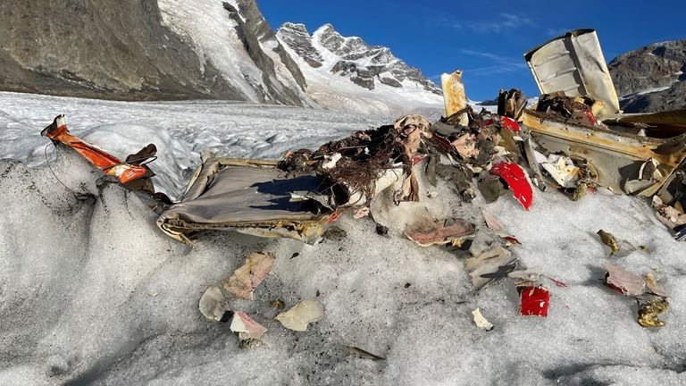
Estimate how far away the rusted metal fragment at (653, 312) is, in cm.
263.7
